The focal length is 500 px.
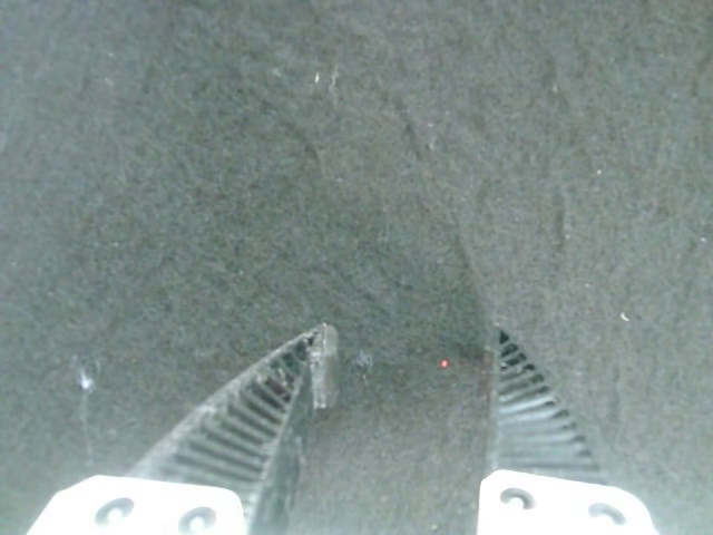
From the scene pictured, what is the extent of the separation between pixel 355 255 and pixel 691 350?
0.313 ft

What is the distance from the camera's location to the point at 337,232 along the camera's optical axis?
5.57 inches

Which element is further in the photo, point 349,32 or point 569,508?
point 349,32

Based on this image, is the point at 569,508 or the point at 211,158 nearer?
the point at 569,508

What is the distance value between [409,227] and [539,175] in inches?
1.56

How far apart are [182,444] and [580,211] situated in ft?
0.380

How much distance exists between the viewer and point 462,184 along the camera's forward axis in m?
0.142

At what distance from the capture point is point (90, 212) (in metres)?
0.143

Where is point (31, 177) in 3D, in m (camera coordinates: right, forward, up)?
(-0.097, 0.143, 0.026)

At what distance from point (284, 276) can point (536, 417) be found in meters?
0.076

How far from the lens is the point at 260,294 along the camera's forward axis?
141mm

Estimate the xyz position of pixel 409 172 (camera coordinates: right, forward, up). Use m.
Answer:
(0.011, 0.143, 0.027)

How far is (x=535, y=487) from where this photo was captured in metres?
0.079

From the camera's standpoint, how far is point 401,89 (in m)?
0.144

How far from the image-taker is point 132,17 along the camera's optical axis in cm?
14.7

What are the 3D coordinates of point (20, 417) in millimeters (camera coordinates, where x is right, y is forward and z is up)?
(-97, 138, -41)

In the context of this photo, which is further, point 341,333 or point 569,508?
point 341,333

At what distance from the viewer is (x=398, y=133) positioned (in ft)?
0.471

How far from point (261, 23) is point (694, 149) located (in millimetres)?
129

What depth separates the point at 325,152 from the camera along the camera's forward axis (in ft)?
0.470

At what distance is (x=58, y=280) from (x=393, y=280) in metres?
0.094
